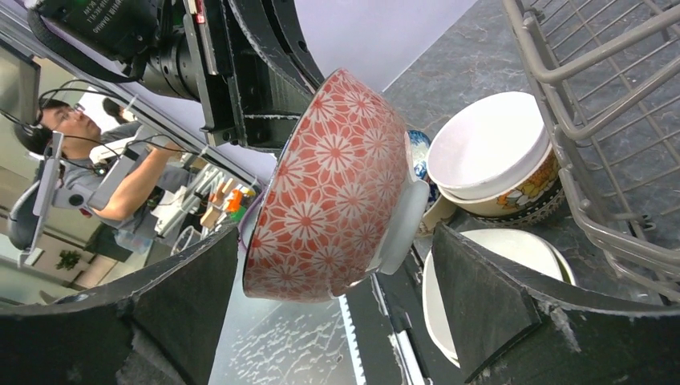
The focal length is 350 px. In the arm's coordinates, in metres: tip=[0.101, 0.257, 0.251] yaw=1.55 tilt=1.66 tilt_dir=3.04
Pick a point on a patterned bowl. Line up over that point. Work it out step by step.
Patterned bowl: at (341, 176)
Spot straight below the gripper: (543, 376)
Offset right in the picture ~ 0.027 m (as if seen from straight overhead; perspective puts the point's pixel left of the landing spot)
Offset up in the picture ~ -0.005 m (as if seen from straight overhead; perspective puts the point's pixel above the landing spot)
Picture right, in the arm's axes = (cos(yaw), sin(yaw)) = (cos(1.55), sin(1.55)) = (0.021, 1.000)
Picture up, in the arm's axes = (-sin(yaw), cos(yaw)) = (-1.000, 0.021)
Move = offset right * picture right + offset up * picture up = 0.027 * (0.021, 1.000) + (-0.005) * (-1.000, 0.021) = (0.006, 0.027) m
Goal = tip + move = (0.101, 0.257) + (0.006, 0.027) = (0.107, 0.284) m
Distance to move = sqrt(0.006**2 + 0.027**2) = 0.028 m
Lined up already (within 0.02 m)? 0.028 >= 0.02, so no
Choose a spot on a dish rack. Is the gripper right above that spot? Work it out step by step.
Dish rack: at (608, 90)
Spot straight below the gripper: (543, 376)
Offset right in the picture ~ 0.172 m
Offset up in the picture ~ 0.247 m
Picture right, in the arm's axes = (cos(yaw), sin(yaw)) = (cos(1.55), sin(1.55)) = (0.021, 1.000)
Picture up, in the arm's axes = (-sin(yaw), cos(yaw)) = (-1.000, 0.021)
Move = offset right * picture right + offset up * picture up = 0.172 * (0.021, 1.000) + 0.247 * (-1.000, 0.021) = (-0.243, 0.177) m
Goal = tip + move = (0.101, 0.257) + (-0.243, 0.177) = (-0.142, 0.434) m
Distance to move = sqrt((-0.243)**2 + 0.177**2) = 0.301 m
Lined up (within 0.02 m)? 0.301 >= 0.02, so no
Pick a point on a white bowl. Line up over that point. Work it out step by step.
White bowl: at (489, 144)
Spot straight below the gripper: (543, 376)
Offset right in the picture ~ 0.055 m (as if seen from straight overhead; perspective puts the point's pixel left of the landing spot)
Offset up in the picture ~ 0.151 m
Picture right, in the arm's axes = (cos(yaw), sin(yaw)) = (cos(1.55), sin(1.55)) = (0.021, 1.000)
Picture up, in the arm's axes = (-sin(yaw), cos(yaw)) = (-1.000, 0.021)
Move = offset right * picture right + offset up * picture up = 0.055 * (0.021, 1.000) + 0.151 * (-1.000, 0.021) = (-0.150, 0.058) m
Goal = tip + move = (0.101, 0.257) + (-0.150, 0.058) = (-0.049, 0.315) m
Distance to move = sqrt((-0.150)**2 + 0.058**2) = 0.161 m
Lined up already (within 0.02 m)? 0.161 >= 0.02, so no
